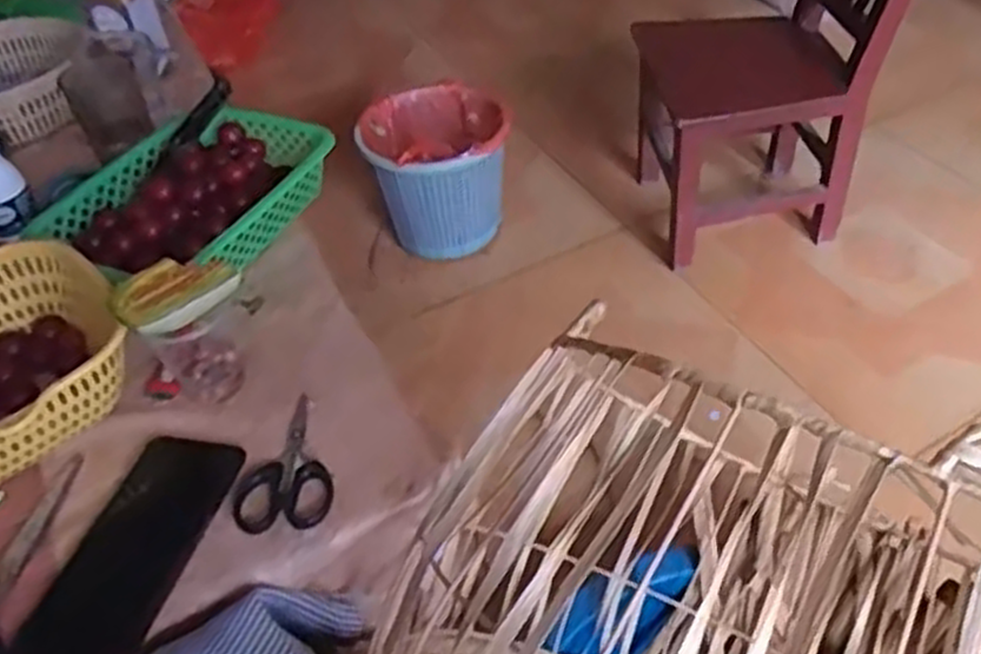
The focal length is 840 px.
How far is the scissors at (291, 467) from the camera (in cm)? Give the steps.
Opposite edges: (309, 407), (231, 513)
True size across the view ≈ 9.5 cm
Size in the image = √((309 - 231)² + (513 - 407)²) = 132 px
Distance from the camera = focal length · true size / size in the image = 840 · 9.5 / 132 = 60.5 cm
